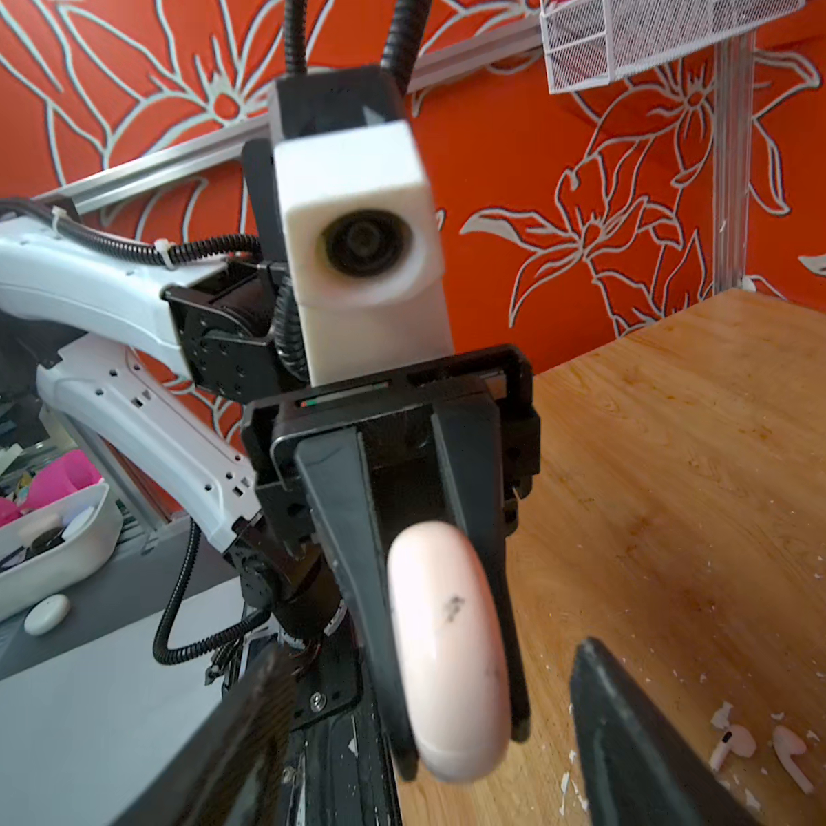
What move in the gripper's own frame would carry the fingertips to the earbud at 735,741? 0.195 m to the right, 0.232 m down and 0.117 m forward to reach the earbud at 735,741.
